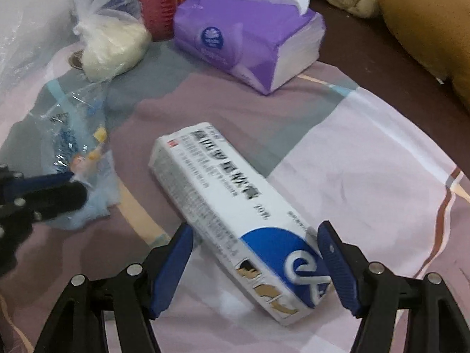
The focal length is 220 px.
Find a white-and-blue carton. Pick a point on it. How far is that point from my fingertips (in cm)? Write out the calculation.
Where the fingertips would meet: at (258, 229), depth ≈ 12.9 cm
White-and-blue carton: at (232, 219), depth ≈ 11.0 cm
Ahead = object depth − fingertip depth = 11.0 − 12.9 = -1.9 cm
Right of the fingertips ≈ -1.4 cm
Down from the fingertips ≈ -1.1 cm
Distance = √(ahead² + right² + down²) = √((-1.9)² + (-1.4)² + (-1.1)²) = 2.6 cm
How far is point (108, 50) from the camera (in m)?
0.157
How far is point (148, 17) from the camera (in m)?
0.185
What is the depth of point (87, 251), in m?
0.111
